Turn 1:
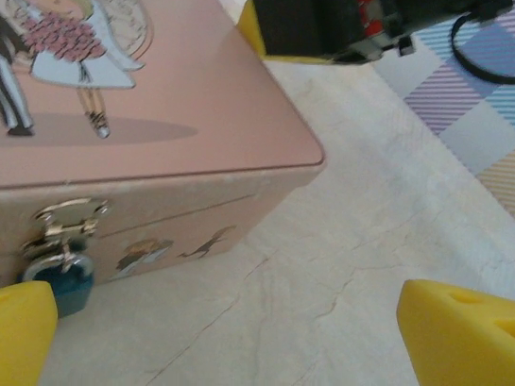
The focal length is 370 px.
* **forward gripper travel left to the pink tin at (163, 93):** 7 cm.
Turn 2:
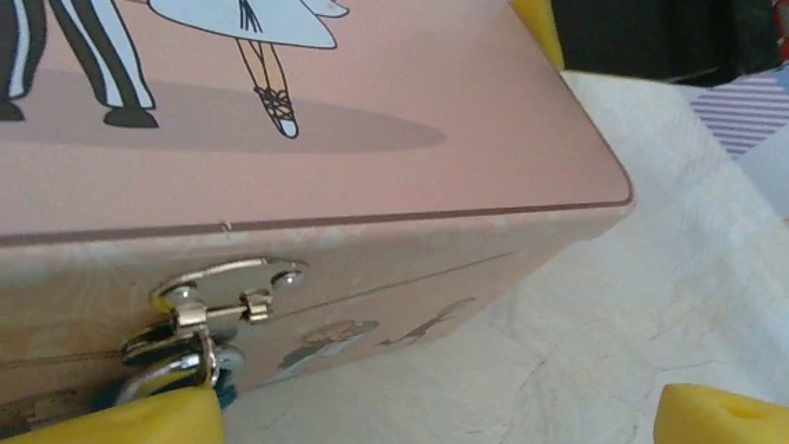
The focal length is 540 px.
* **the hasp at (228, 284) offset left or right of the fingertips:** Left by 3 cm.
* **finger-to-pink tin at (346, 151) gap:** 5 cm.
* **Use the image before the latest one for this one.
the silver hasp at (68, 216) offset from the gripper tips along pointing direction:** 2 cm.
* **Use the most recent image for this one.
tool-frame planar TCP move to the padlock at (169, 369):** Left by 4 cm, then up by 1 cm.
